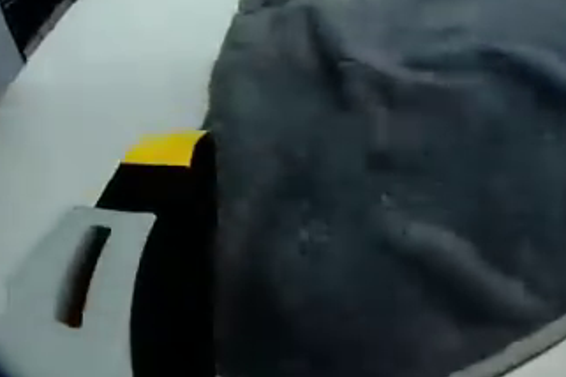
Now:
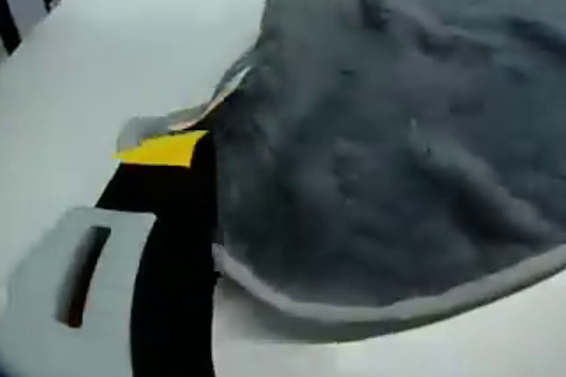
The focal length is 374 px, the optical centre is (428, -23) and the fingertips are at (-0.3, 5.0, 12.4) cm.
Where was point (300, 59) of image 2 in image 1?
[254, 131]
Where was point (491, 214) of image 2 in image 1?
[474, 296]
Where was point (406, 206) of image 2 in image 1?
[381, 297]
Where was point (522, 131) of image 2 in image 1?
[503, 191]
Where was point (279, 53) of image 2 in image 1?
[231, 127]
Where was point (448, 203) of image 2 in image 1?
[427, 287]
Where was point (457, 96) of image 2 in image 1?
[429, 157]
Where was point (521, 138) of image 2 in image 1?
[501, 200]
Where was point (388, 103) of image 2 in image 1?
[353, 176]
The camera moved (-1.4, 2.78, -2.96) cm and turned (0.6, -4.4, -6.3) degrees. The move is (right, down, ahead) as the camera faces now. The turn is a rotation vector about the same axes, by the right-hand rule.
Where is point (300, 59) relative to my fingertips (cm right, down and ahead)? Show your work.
In image 1: (254, 131)
Lens distortion: too large to triangulate
Depth ≈ 22.7 cm
Right of the camera ≈ -8.2 cm
Down from the camera ≈ 5.3 cm
Offset = (right, down, depth) − fingertips = (-8.2, 5.3, 22.7) − (-0.3, 5.0, 12.4) = (-7.9, 0.3, 10.3) cm
Is that point where the fingertips would close? no
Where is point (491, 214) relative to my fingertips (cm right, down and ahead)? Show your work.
In image 1: (474, 296)
Lens distortion: too large to triangulate
Depth ≈ 13.3 cm
Right of the camera ≈ 2.6 cm
Down from the camera ≈ 10.0 cm
Offset = (right, down, depth) − fingertips = (2.6, 10.0, 13.3) − (-0.3, 5.0, 12.4) = (2.9, 5.0, 0.9) cm
Is that point where the fingertips would close? no
